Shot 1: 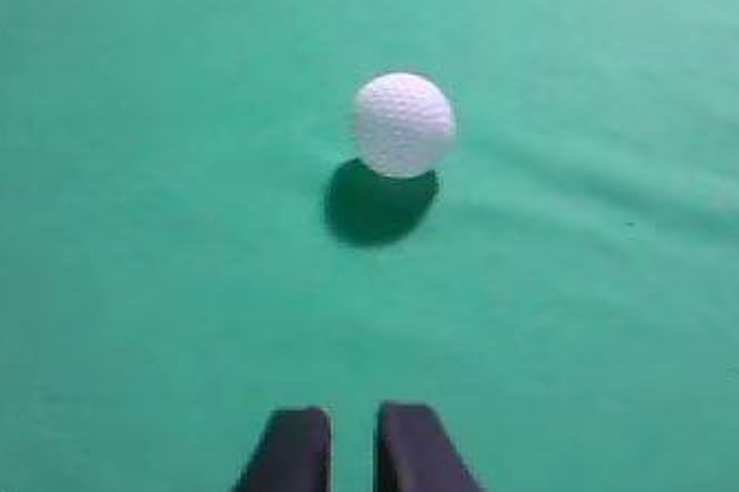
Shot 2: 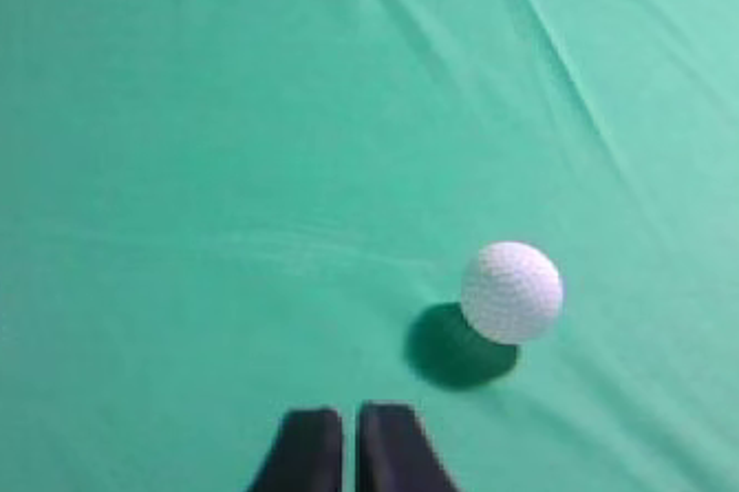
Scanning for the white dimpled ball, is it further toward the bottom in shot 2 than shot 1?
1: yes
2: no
1
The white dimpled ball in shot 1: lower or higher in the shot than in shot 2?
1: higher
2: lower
1
